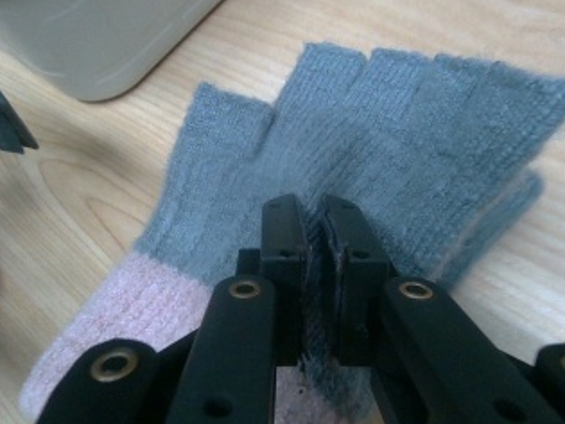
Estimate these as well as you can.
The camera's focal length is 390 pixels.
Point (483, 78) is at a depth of 11 cm.
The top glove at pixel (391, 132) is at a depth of 11 cm.
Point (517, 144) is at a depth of 10 cm.
